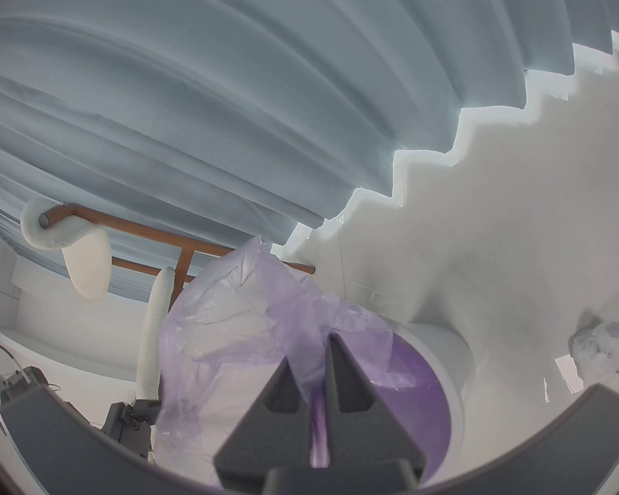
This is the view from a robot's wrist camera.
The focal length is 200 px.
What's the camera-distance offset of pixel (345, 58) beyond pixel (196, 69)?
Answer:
5.8 cm
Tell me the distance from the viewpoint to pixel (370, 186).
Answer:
46.1 cm
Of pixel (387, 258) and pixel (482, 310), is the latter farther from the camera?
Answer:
No
